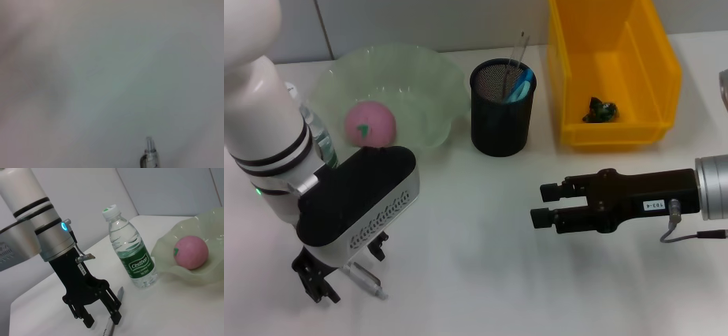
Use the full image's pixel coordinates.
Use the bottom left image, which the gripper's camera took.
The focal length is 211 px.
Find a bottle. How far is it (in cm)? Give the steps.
Position in the image: (132, 250)
Endpoints: (107, 207), (151, 284)
Span in the image = √((151 − 107)² + (284 − 207)²) = 89 px
Real span ≈ 18.2 cm
Distance = focal length × real span / span in the image = 211 × 18.2 / 89 = 43.1 cm
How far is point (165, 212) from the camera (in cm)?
73.7
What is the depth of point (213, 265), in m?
0.403
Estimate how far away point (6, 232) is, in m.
0.243
